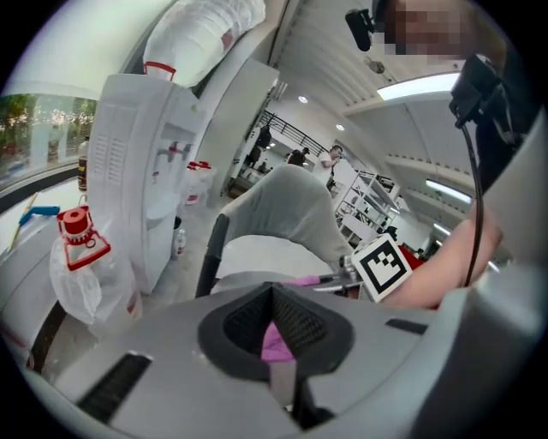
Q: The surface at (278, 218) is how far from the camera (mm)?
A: 467 mm.
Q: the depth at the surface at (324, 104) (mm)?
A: 2152 mm.
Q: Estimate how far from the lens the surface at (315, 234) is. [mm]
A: 509 mm.
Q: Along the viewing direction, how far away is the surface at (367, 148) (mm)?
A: 2744 mm.
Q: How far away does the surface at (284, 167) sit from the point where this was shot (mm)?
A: 413 mm.
